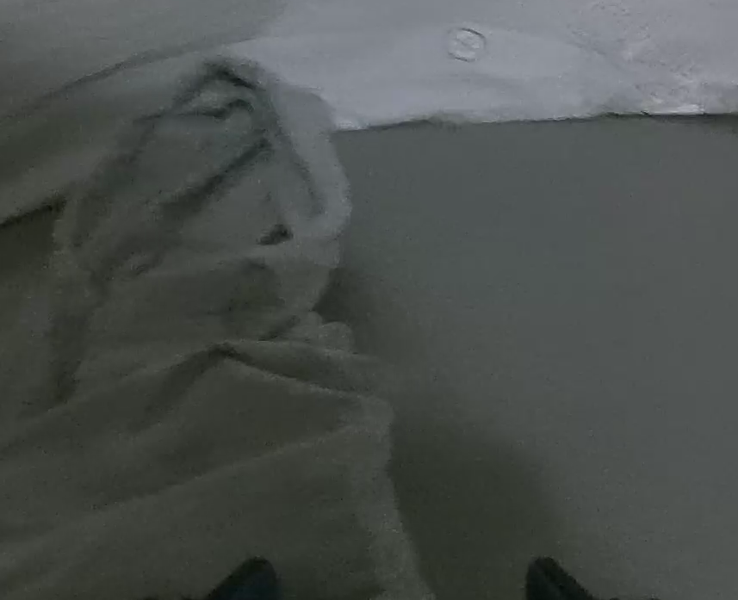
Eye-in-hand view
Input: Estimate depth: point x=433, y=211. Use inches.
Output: 14.1 in
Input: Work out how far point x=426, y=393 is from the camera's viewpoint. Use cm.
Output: 25.6 cm
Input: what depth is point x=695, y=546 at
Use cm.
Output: 19.3 cm
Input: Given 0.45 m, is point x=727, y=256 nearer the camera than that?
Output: Yes
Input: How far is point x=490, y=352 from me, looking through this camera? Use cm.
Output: 27.4 cm
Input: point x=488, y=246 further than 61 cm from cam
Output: No
